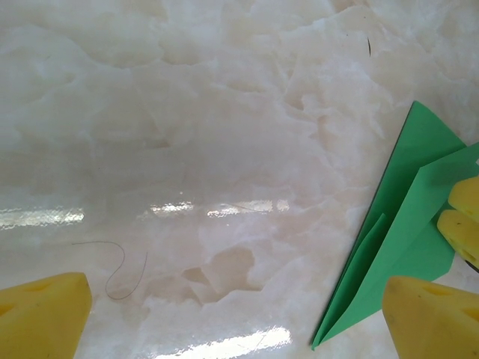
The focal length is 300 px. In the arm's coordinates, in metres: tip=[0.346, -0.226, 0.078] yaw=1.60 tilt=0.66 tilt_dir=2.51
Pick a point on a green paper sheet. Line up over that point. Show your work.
Green paper sheet: pixel (400, 242)
Where the gripper would land: (183, 254)
Offset right in the picture ~ 0.152 m
Offset up in the picture ~ -0.001 m
Picture right, in the arm's axes = (cos(yaw), sin(yaw)) = (cos(1.60), sin(1.60)) = (-0.029, 1.000)
Picture up, in the arm's axes = (-sin(yaw), cos(yaw)) = (-1.000, -0.029)
Move = offset right * picture right + offset up * picture up = 0.152 * (-0.029, 1.000) + (-0.001) * (-1.000, -0.029) = (-0.003, 0.152) m
Goal = tip + move = (0.346, -0.226) + (-0.003, 0.152) = (0.343, -0.074) m
Length of the move = sqrt((-0.003)**2 + 0.152**2) = 0.152 m
Lined up before the move (within 0.02 m)? 0.152 >= 0.02, so no
